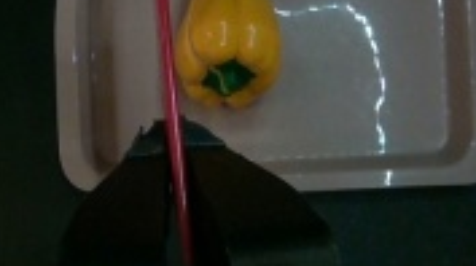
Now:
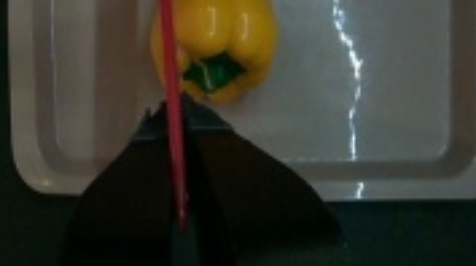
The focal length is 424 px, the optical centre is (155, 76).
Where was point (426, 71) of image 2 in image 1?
[424, 72]
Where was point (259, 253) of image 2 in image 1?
on the gripper
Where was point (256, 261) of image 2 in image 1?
on the gripper
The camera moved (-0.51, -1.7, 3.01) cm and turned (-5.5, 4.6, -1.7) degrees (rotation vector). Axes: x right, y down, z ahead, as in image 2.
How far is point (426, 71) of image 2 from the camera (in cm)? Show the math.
Same point in image 1: (424, 72)
Lens distortion: small
Without the rotation = (424, 72) rotated by (5.5, -4.6, 1.7) degrees = (380, 39)
Shift in x = 380 - 426 = -46 px
Pixels from centre = 380 - 155 = 225 px
Depth = (focal length * move right - pixels from centre * move ahead) / shift = (424 * (-0.51) - 225 * 3.01) / (-46) = (-216.24 - 677.25) / (-46) = -893.49 / (-46) = 19.4 cm
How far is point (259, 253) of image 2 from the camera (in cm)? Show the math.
Same point in image 1: it moves with the camera, so can't triangulate
Depth: about 7.3 cm
